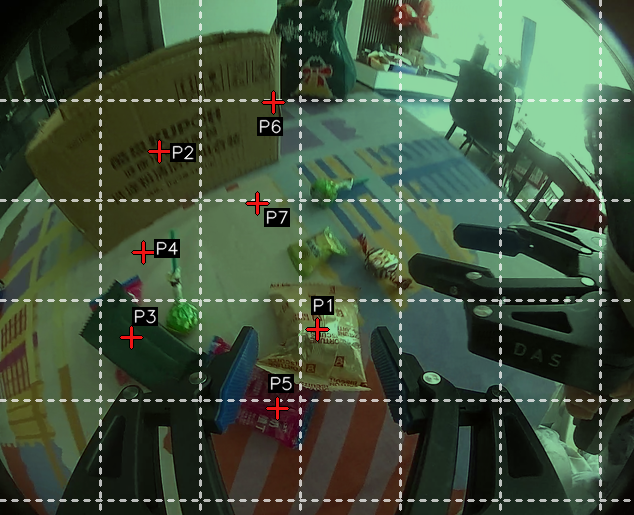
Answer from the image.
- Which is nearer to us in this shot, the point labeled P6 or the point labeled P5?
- In the comparison between the point labeled P6 and the point labeled P5, the closer to the camera is the point labeled P5.
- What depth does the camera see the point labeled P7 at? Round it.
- The estimated depth of the point labeled P7 from the camera is 23 centimeters.
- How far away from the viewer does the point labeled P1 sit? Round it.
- The point labeled P1 appears at a camera distance of 13 centimeters.
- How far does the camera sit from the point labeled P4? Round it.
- The point labeled P4 sits 19 centimeters from the camera.
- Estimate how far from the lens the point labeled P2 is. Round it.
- The camera is separated from the point labeled P2 by 15 centimeters.
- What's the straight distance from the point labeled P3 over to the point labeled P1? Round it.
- The distance separating the point labeled P3 and the point labeled P1 is roughly 13 centimeters.
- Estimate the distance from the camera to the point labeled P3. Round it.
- Relative to the camera, the point labeled P3 sits at a depth of 13 centimeters.
